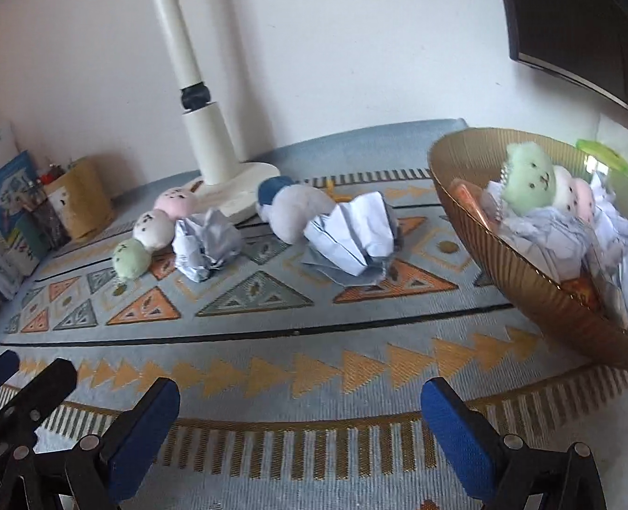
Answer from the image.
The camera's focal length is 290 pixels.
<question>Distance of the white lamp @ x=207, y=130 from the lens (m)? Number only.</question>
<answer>0.297</answer>
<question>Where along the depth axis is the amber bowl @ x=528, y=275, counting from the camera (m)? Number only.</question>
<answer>0.094</answer>
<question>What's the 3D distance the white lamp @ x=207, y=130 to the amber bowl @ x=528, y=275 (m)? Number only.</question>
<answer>0.329</answer>
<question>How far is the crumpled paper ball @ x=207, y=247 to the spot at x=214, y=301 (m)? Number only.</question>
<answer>0.041</answer>
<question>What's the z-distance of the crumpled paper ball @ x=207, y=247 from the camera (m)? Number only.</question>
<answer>0.206</answer>
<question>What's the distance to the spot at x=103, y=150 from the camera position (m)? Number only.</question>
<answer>0.367</answer>
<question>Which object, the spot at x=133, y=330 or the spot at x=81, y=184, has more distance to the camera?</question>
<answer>spot at x=81, y=184</answer>
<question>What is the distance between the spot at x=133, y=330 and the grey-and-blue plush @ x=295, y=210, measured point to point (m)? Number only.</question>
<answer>0.163</answer>
